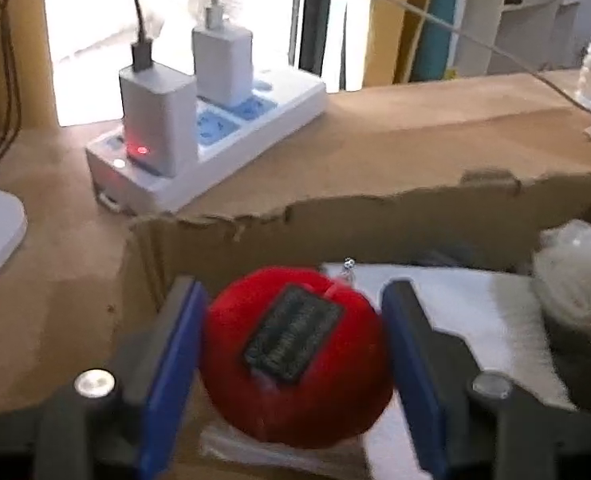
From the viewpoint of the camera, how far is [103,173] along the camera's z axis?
0.289 meters

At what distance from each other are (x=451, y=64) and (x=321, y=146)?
1026mm

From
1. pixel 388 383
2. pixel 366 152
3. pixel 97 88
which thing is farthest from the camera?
pixel 97 88

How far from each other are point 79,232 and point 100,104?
69.51 inches

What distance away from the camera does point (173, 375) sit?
87 mm

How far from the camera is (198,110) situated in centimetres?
33.7

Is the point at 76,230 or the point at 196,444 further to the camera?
the point at 76,230

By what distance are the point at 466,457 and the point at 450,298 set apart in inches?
5.63

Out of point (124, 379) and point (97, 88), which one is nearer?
point (124, 379)

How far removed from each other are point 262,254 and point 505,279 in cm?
11.3

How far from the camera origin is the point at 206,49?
316 millimetres

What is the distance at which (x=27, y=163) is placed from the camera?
31.4cm

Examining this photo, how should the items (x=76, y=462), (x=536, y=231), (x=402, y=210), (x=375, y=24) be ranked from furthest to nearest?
1. (x=375, y=24)
2. (x=536, y=231)
3. (x=402, y=210)
4. (x=76, y=462)

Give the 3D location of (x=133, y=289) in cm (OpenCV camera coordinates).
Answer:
(-6.0, 2.0, 17.5)

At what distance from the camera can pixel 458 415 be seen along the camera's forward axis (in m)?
0.074

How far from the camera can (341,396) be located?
10.4 centimetres

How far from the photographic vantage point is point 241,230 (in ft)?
0.658

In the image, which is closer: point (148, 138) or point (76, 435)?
point (76, 435)

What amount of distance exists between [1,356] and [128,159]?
5.58 inches

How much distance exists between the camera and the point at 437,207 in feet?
0.718

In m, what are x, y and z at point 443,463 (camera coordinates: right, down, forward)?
(0.022, 0.035, 0.067)

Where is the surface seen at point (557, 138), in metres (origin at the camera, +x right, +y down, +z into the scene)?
(0.240, -0.086, 0.395)

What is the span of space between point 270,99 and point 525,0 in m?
1.229
